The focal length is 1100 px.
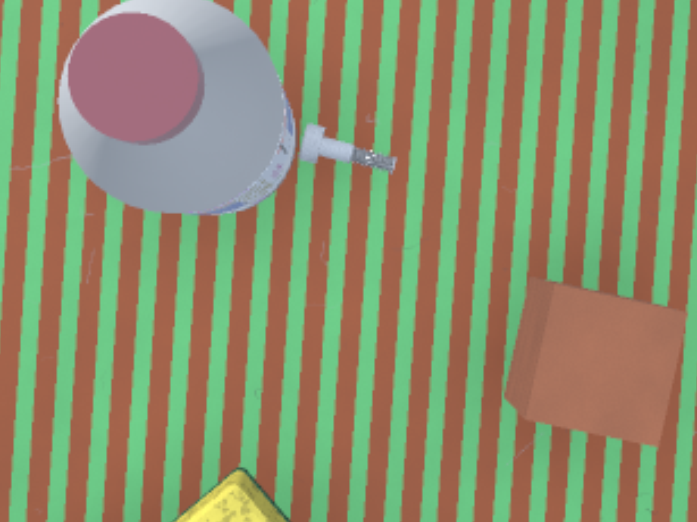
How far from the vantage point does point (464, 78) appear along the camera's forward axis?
452 mm

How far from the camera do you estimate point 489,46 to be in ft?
1.48

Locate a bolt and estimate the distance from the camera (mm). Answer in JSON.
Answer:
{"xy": [339, 150], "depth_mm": 441}

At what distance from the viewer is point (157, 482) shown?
457mm

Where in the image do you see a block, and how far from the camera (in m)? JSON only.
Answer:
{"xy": [593, 361], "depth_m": 0.405}

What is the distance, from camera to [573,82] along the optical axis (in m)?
0.45

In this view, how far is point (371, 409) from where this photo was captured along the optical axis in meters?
0.46

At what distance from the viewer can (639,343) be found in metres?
0.41

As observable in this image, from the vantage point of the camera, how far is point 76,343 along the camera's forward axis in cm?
45.4

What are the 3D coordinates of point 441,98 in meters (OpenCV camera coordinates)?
(0.039, -0.067, 0.452)

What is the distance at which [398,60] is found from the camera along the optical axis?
0.45 metres

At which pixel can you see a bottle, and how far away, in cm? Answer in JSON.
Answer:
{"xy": [162, 96], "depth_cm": 25.8}

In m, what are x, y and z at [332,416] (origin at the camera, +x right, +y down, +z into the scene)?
(-0.006, 0.065, 0.457)
